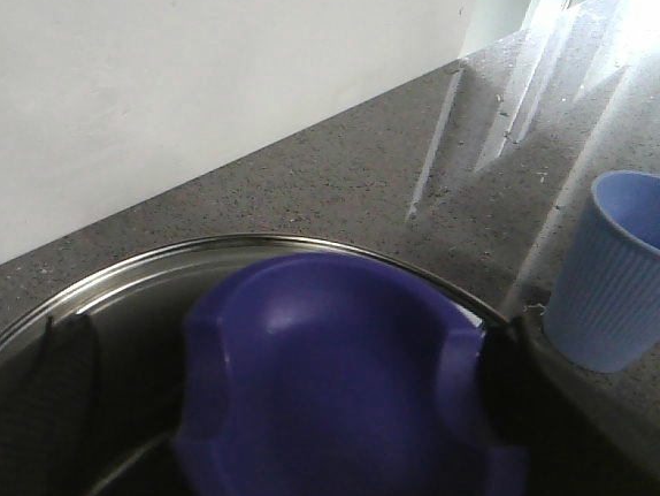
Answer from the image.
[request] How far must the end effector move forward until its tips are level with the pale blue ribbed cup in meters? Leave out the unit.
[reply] 0.18
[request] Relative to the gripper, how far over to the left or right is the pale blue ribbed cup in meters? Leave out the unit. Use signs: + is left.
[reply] -0.18
